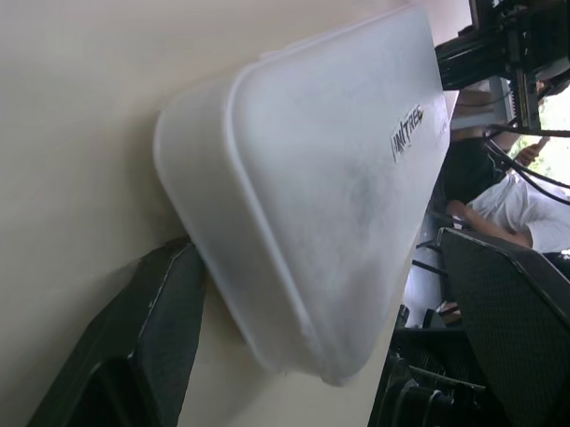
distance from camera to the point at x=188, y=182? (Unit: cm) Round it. 8 centimetres
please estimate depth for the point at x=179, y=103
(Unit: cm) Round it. 8 centimetres
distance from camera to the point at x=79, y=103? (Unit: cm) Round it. 8 centimetres
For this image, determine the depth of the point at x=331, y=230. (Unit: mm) 86 millimetres
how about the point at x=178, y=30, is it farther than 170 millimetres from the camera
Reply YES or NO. NO
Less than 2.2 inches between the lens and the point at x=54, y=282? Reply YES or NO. NO
